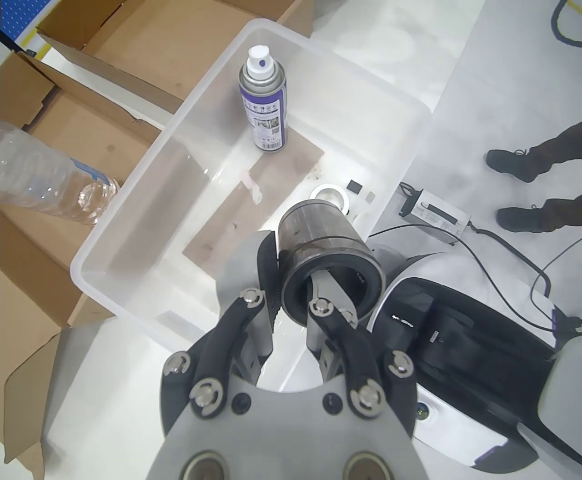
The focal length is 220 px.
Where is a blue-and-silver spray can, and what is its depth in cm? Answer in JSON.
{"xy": [261, 77], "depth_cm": 18.3}
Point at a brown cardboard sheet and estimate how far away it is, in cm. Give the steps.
Location: (278, 172)
Opposite edges: (197, 264), (306, 140)
Size in the image = sqrt((306 - 197)^2 + (264 - 140)^2) = 165 px
Real size: about 21.4 cm
Depth = focal length * real size / size in the image = 220 * 21.4 / 165 = 28.5 cm
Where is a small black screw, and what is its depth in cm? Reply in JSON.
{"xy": [241, 402], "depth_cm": 6.2}
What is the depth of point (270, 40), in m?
0.20
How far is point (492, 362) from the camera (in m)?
0.62
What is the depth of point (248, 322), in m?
0.09
